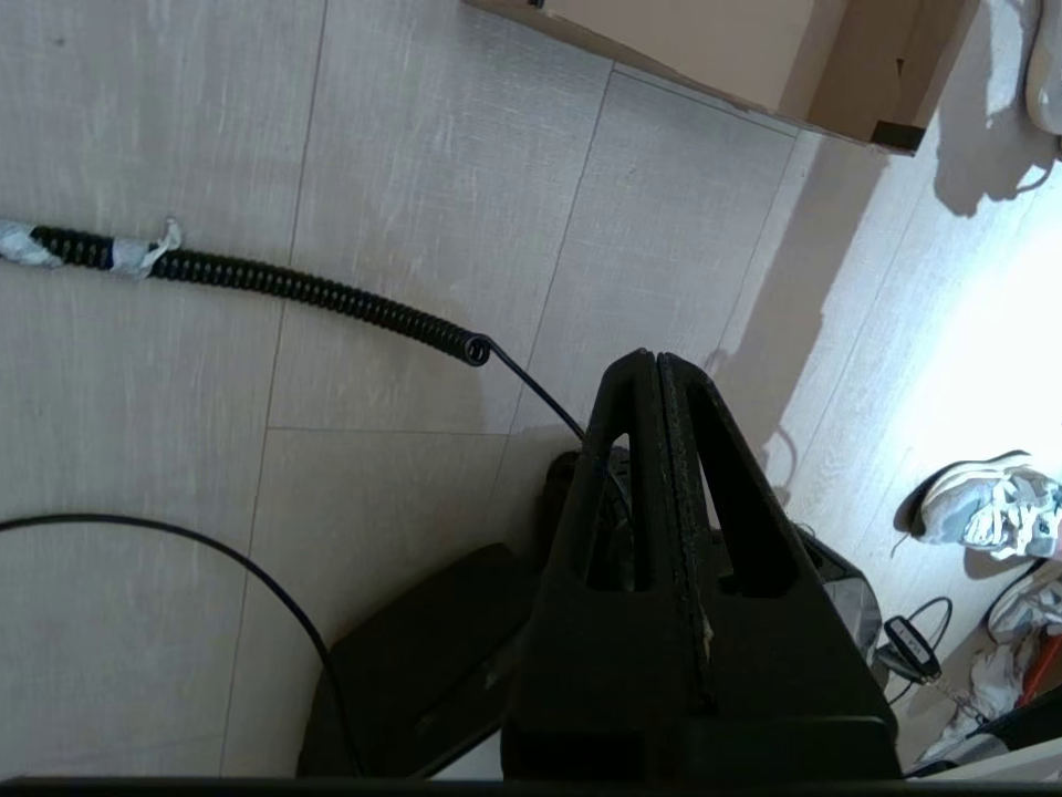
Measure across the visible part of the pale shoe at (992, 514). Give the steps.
Real size: about 14.1 cm
Opposite edges: (992, 458), (992, 557)
Size in pixels = 557 - 458 = 99 px
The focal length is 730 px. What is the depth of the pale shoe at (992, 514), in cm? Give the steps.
Distance = focal length * real size / size in pixels = 730 * 14.1 / 99 = 104.0 cm
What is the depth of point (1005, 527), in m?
1.004
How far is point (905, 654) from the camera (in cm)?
64.6
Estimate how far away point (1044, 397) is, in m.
1.068
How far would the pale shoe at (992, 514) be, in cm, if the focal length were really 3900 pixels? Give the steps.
Distance = focal length * real size / size in pixels = 3900 * 14.1 / 99 = 555.5 cm
